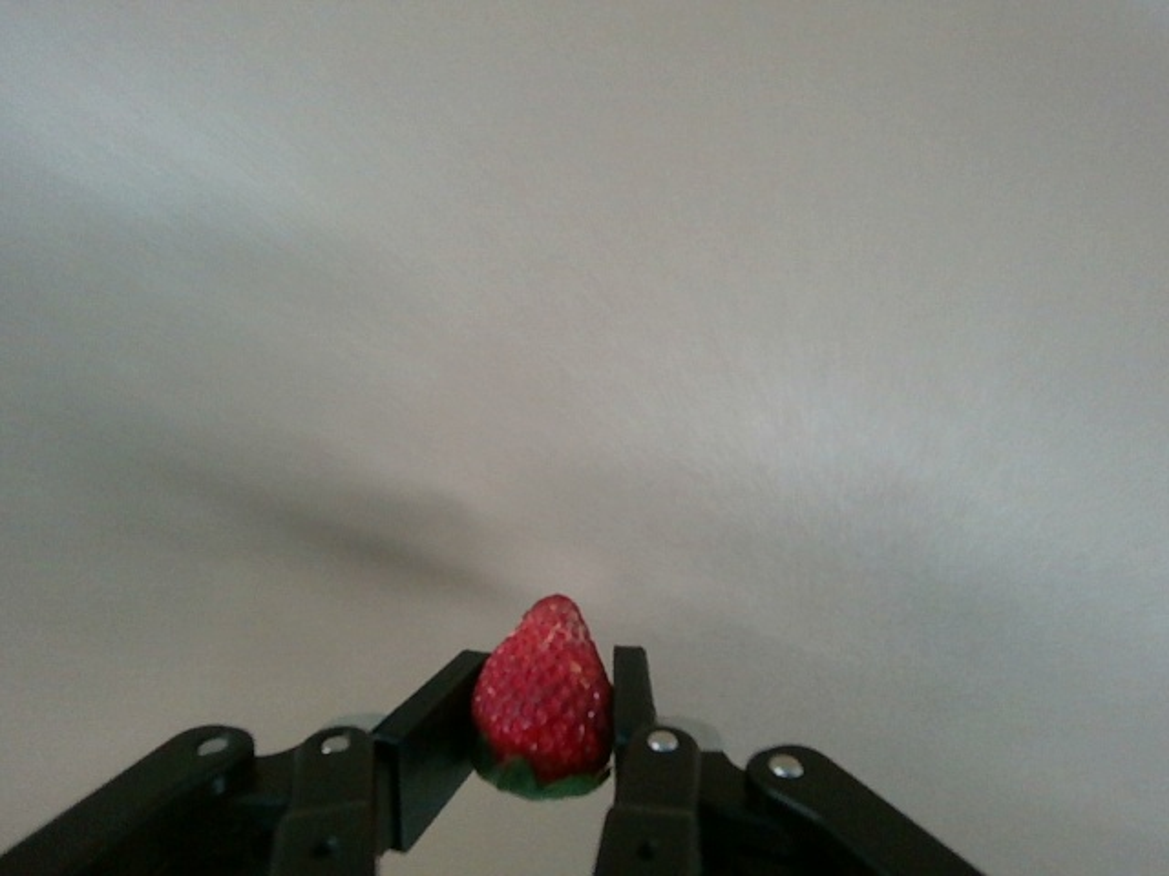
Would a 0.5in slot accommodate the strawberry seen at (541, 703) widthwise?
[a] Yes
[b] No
[b]
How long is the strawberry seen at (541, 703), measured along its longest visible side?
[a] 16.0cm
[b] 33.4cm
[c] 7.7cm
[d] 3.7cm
[d]
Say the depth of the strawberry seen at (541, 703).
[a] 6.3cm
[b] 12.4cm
[b]
